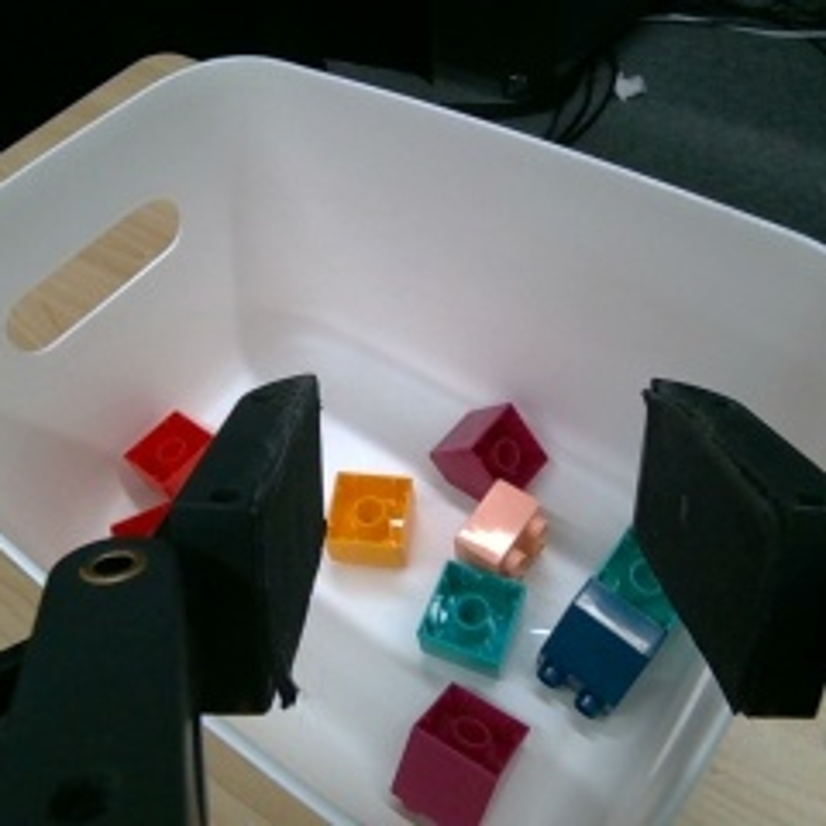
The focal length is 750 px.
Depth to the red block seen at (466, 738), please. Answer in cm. I'd say 25.5 cm.
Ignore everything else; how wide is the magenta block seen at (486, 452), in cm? Maybe 4.1 cm.
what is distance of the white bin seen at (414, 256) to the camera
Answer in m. The camera is 0.305 m from the white bin seen at (414, 256).
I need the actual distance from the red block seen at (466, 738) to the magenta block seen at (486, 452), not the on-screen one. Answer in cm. approx 11.0 cm
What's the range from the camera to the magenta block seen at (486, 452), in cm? I'd say 31.0 cm.
